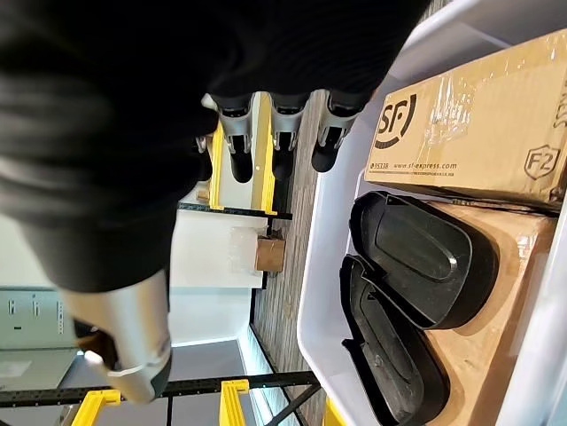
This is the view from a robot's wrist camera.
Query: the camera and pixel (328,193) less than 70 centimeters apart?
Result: yes
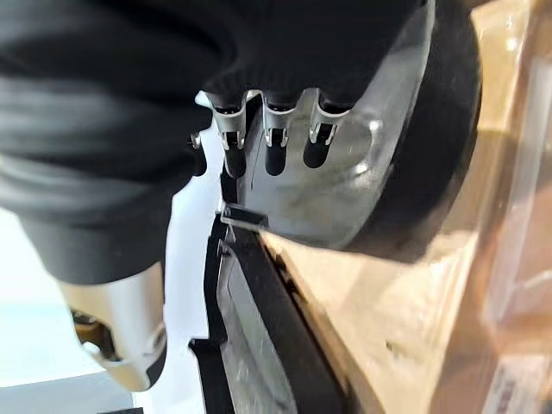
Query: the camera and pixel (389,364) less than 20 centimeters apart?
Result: yes
